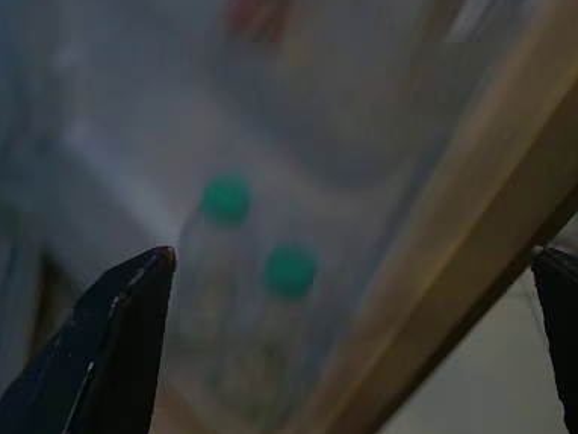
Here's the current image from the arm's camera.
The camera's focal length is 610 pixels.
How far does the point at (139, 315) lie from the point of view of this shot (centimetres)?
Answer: Around 9.0 centimetres.
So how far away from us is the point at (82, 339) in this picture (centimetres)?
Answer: Looks like 7.9 centimetres.
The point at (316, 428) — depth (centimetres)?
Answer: The depth is 46.1 centimetres.
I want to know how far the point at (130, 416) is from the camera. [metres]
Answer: Roughly 0.086 metres from the viewpoint.
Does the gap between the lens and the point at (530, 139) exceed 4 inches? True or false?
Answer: true
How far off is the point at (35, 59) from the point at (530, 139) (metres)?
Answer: Around 0.391 metres.
